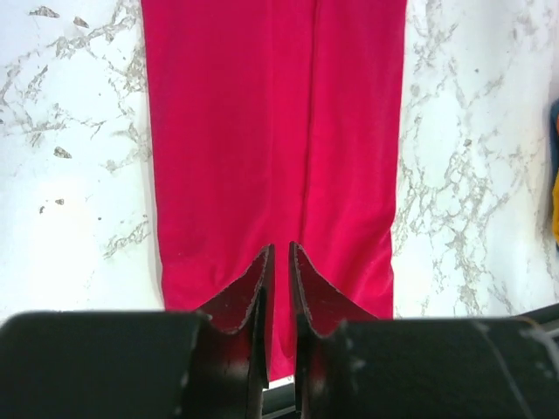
Tell me how far the end effector's fingertips are from the red cloth @ (x=274, y=93). Use mm. Tell me briefly.

It's 178 mm.

